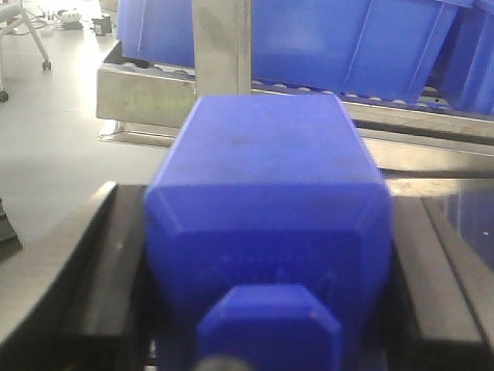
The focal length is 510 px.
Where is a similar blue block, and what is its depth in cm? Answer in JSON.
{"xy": [275, 327], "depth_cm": 7.4}
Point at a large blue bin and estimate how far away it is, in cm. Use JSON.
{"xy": [352, 21], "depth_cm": 68.3}
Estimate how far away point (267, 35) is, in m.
0.69
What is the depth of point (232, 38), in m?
0.55
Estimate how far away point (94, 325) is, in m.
0.07
